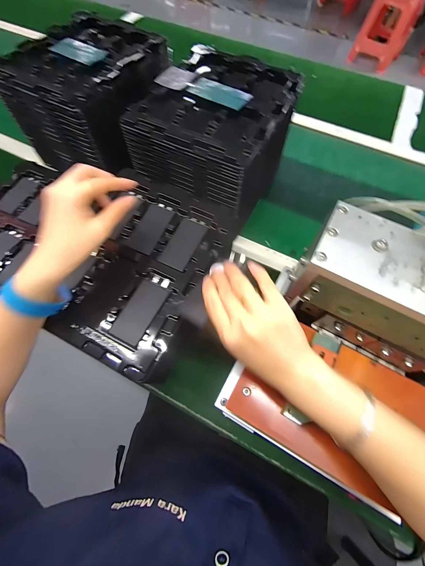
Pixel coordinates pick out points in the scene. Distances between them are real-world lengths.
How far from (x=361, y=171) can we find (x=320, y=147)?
0.383ft

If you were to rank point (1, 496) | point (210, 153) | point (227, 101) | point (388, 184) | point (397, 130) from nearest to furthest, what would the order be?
point (1, 496), point (210, 153), point (227, 101), point (388, 184), point (397, 130)

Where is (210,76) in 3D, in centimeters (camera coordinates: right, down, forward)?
(-0.4, -37.0, 43.5)

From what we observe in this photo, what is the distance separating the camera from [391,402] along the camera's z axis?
0.28 meters

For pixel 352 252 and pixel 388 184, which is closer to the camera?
pixel 352 252

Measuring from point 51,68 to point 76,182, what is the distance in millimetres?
381

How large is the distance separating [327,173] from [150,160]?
42.5cm

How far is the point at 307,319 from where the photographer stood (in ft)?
1.07

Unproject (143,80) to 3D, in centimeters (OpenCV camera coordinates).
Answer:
(-13.4, -39.5, 47.4)

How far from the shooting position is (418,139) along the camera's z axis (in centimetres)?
63.1

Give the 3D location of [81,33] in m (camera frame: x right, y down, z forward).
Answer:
(-0.259, -0.495, 0.482)

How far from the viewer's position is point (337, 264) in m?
0.21

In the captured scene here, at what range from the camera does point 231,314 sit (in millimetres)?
227

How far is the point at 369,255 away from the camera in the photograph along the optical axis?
8.43 inches

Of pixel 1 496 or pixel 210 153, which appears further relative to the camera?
pixel 210 153

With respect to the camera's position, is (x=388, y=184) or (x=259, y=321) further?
(x=388, y=184)

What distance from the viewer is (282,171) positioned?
605 millimetres

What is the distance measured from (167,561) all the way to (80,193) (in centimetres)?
32.9

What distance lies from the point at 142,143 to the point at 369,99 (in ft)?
2.31

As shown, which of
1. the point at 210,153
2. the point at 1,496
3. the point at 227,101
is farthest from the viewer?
the point at 227,101

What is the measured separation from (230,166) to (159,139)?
12.2 centimetres

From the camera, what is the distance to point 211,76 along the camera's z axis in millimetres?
436

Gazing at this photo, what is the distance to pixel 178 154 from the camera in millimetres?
381
